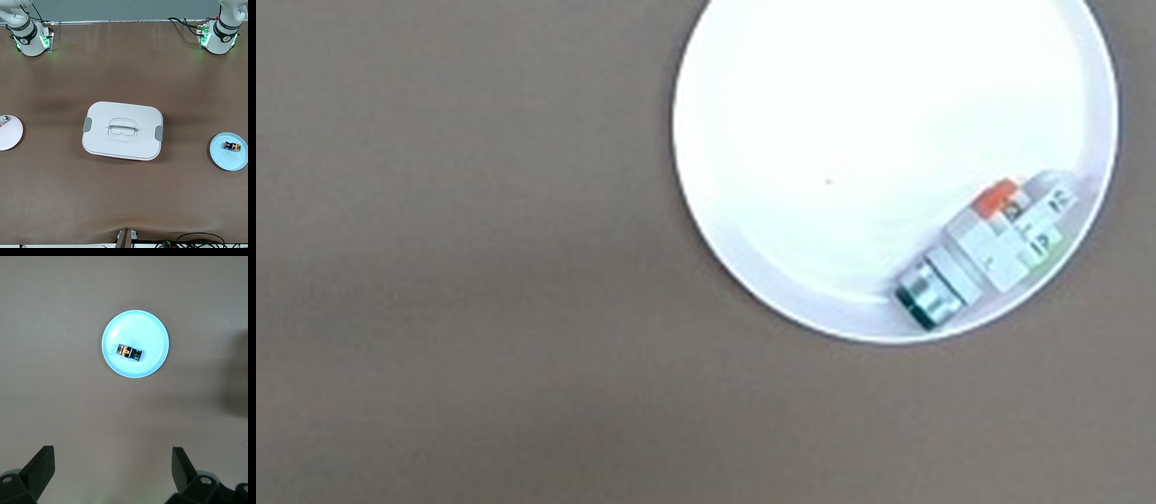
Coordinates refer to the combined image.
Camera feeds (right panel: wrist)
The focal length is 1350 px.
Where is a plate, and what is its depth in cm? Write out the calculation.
Location: (855, 78)
Edges: (671, 122), (1119, 122)
Size in the image = 1119 - 671 = 448 px
True size ~ 18.8 cm
Distance from the camera = focal length * true size / size in the image = 1350 * 18.8 / 448 = 56.7 cm
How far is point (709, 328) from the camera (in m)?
0.590
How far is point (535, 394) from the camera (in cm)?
59.5
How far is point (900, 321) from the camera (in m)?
0.573
